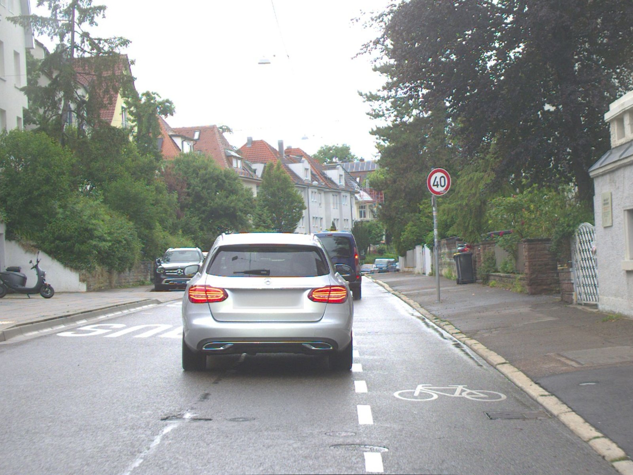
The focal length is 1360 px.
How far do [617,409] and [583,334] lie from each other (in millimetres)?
6805

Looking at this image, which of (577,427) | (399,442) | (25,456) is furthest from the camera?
(577,427)

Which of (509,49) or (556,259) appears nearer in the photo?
(509,49)

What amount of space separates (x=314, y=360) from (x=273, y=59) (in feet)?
110

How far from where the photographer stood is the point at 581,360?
535 inches

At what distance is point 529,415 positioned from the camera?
10720mm

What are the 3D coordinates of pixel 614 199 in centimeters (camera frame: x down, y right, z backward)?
(-57, 446, -2023)

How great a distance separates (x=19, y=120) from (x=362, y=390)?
49.1 metres

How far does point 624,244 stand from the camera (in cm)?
1957

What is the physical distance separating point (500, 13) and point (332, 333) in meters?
11.2

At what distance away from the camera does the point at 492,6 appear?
2525 centimetres

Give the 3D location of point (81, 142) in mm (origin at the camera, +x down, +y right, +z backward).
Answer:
(-3927, -9757, -56433)

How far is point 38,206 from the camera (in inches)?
1935

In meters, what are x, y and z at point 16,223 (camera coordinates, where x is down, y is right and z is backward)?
(-0.50, -10.78, -48.98)

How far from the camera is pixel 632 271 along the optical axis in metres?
19.1

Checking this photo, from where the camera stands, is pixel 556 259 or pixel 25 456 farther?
pixel 556 259

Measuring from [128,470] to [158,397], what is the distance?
10.9ft

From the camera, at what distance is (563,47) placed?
2206 centimetres

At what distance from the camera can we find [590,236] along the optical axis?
22477mm

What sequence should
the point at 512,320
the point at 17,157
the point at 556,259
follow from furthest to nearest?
the point at 17,157 → the point at 556,259 → the point at 512,320

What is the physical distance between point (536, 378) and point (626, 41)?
1023 cm

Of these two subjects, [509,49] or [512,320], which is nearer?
[512,320]

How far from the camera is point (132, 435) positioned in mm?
9583
